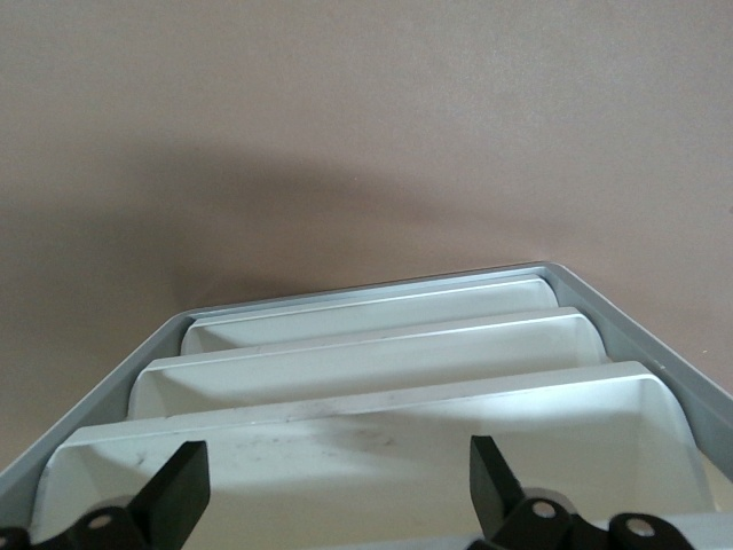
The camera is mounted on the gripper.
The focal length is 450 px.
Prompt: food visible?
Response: nope

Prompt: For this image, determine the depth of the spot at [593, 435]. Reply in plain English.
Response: Somewhere near 17.3 cm.

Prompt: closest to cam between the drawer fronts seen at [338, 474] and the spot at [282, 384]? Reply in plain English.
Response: It looks like the drawer fronts seen at [338, 474] is nearer.

